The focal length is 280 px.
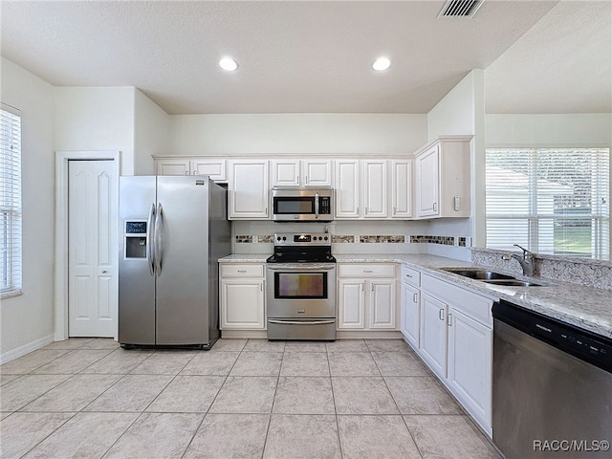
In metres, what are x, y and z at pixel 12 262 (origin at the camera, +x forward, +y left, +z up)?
(2.82, 2.93, -0.33)

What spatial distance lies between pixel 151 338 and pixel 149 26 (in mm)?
2905

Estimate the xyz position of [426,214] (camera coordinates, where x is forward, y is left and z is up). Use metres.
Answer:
(3.32, -1.41, 0.17)

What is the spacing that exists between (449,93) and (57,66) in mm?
4236

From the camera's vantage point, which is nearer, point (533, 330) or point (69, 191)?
point (533, 330)

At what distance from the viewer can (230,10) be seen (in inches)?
81.9

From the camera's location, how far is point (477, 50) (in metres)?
2.52

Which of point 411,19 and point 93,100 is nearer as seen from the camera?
point 411,19

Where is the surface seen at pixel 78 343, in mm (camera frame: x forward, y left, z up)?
(3174, 2550, -1283)

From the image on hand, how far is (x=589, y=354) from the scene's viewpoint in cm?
107

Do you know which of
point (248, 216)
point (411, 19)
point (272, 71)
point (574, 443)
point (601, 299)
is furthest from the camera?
point (248, 216)

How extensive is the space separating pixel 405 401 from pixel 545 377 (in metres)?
1.11

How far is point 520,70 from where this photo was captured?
2756 millimetres

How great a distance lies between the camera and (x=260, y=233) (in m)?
3.98

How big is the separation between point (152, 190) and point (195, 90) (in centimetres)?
130

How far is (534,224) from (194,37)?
347 centimetres

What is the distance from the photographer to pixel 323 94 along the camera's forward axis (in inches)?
133

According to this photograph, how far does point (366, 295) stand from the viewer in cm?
332

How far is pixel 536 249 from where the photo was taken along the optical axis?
2.34 meters

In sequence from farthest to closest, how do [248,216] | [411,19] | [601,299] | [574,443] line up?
1. [248,216]
2. [411,19]
3. [601,299]
4. [574,443]

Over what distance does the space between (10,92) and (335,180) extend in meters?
3.48

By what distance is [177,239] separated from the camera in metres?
3.01

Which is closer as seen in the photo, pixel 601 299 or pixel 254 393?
pixel 601 299
